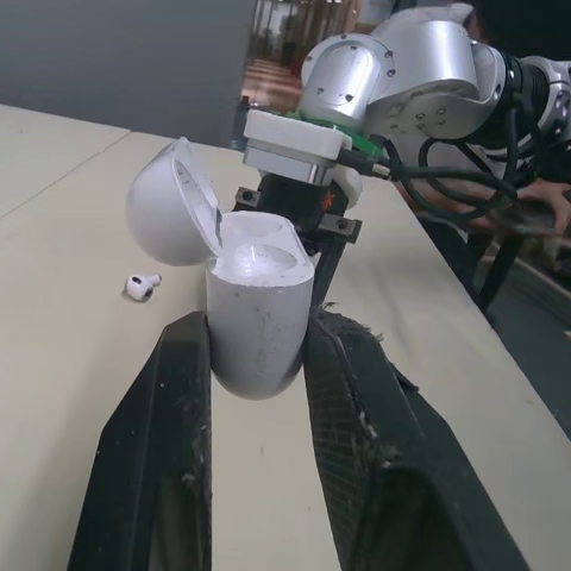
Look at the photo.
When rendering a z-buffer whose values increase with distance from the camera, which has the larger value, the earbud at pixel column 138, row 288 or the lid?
the earbud
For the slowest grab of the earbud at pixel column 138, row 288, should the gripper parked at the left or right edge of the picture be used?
right
